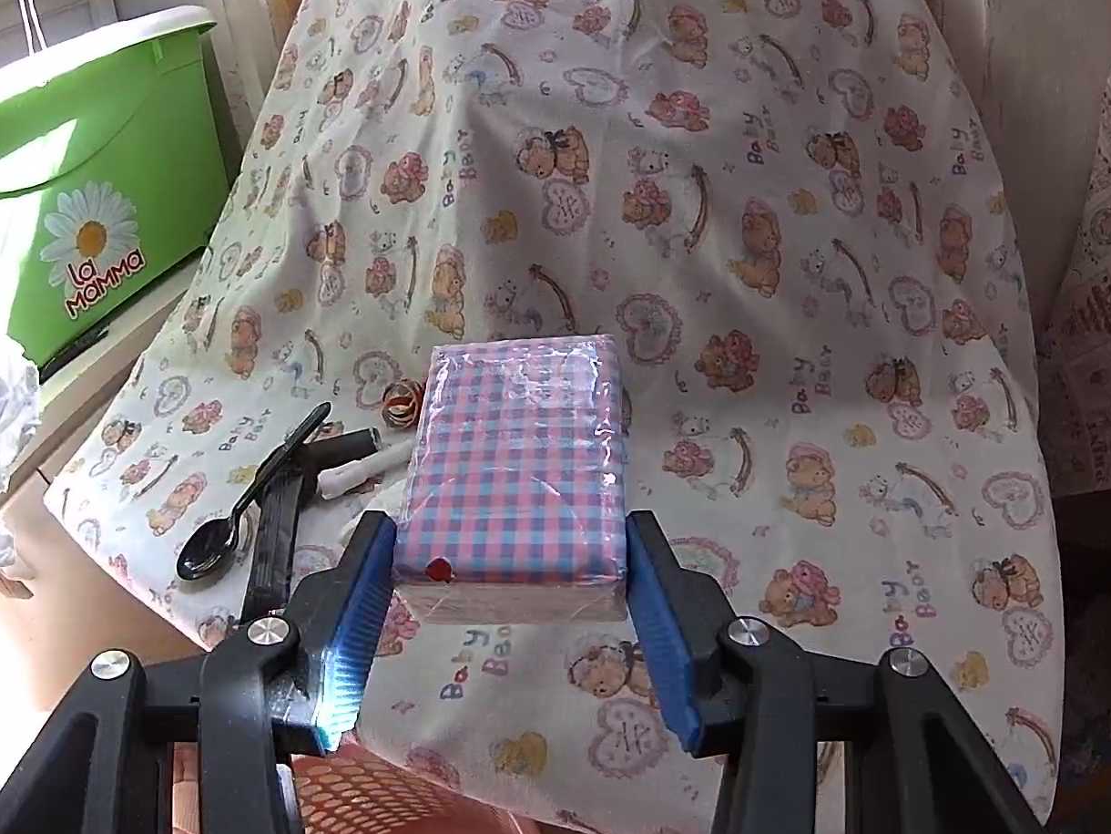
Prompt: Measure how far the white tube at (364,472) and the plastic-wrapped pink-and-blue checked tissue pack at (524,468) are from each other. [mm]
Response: As the crow flies, the white tube at (364,472) to the plastic-wrapped pink-and-blue checked tissue pack at (524,468) is 163 millimeters.

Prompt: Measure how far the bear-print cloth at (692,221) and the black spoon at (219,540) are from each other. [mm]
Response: As the crow flies, the bear-print cloth at (692,221) to the black spoon at (219,540) is 272 millimeters.

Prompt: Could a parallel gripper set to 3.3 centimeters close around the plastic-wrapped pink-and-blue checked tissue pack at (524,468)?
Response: No.

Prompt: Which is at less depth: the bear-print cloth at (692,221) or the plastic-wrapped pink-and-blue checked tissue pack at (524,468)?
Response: The nearer to the camera, of the bear-print cloth at (692,221) and the plastic-wrapped pink-and-blue checked tissue pack at (524,468), is the plastic-wrapped pink-and-blue checked tissue pack.

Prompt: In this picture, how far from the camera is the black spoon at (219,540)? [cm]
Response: In camera coordinates, the black spoon at (219,540) has a depth of 23.3 centimeters.

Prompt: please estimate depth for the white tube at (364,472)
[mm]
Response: From the lens, the white tube at (364,472) is about 263 millimeters away.

